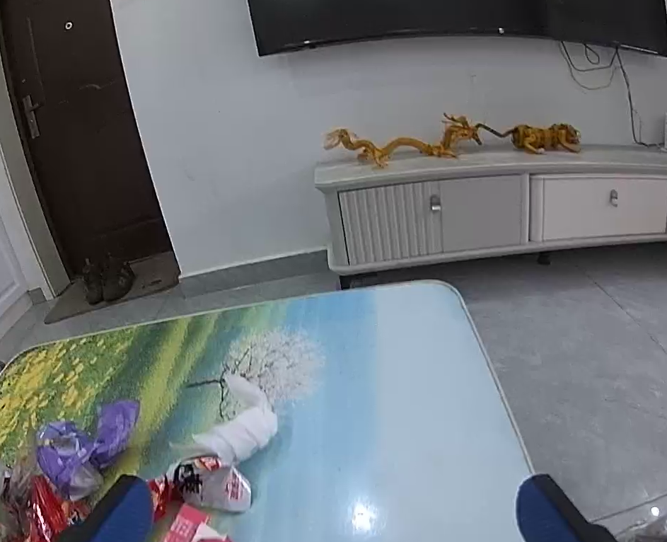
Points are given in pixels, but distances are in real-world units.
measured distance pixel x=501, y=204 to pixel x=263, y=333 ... 1.050 meters
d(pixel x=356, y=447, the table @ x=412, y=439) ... 0.037 meters
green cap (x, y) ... not visible
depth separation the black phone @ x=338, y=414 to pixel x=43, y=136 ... not in this picture
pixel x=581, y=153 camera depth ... 1.305 meters
